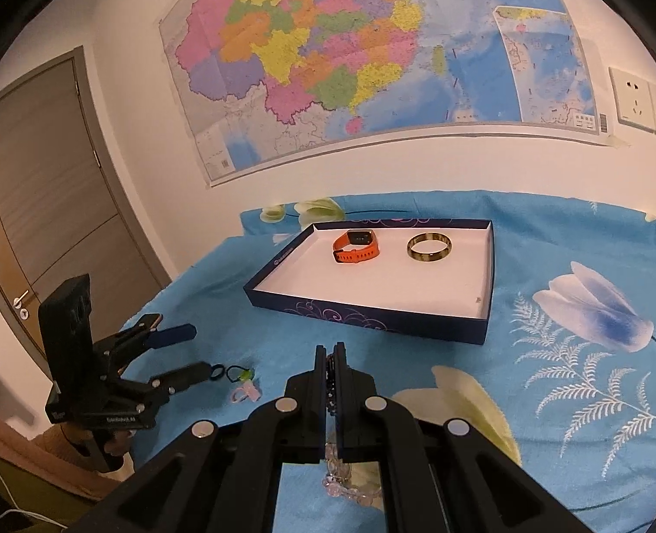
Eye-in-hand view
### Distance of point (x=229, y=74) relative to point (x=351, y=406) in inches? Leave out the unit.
26.0

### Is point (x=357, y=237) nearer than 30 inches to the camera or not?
Yes

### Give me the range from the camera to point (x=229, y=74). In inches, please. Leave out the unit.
18.0

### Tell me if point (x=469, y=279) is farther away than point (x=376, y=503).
Yes

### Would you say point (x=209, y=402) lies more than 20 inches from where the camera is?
No

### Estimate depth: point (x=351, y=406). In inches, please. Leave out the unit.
3.0

